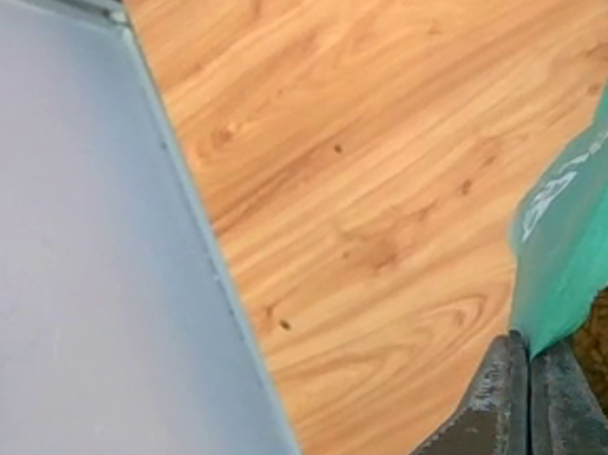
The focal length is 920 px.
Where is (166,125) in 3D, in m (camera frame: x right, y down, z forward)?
(-0.095, -0.074, 0.714)

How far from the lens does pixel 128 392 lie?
576 millimetres

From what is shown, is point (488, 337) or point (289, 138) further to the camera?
point (289, 138)

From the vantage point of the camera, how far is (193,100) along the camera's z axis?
0.66m

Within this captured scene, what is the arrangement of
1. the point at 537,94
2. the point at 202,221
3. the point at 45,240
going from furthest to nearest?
the point at 202,221 → the point at 45,240 → the point at 537,94

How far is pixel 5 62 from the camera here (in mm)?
646

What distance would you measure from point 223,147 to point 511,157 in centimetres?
20.8

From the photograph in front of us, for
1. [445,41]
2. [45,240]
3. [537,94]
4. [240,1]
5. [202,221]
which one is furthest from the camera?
[202,221]

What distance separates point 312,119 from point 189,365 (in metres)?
0.18

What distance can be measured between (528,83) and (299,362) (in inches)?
9.05

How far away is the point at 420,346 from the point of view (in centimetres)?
55.7

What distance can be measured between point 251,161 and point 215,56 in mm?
79

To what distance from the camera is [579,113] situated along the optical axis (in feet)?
1.66

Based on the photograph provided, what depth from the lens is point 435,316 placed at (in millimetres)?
552

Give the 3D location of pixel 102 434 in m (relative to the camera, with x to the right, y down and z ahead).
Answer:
(-0.107, 0.116, 0.547)

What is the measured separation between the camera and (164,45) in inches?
26.77

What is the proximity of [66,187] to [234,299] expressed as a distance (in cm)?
12.5

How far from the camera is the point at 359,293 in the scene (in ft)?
1.91

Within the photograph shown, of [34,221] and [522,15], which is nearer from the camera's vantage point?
[522,15]

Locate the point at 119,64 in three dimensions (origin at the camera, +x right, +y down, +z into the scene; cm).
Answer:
(-12.9, -11.9, 72.8)

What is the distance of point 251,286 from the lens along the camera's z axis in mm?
628

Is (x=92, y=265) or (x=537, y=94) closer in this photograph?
(x=537, y=94)

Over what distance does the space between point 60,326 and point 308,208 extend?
0.16m
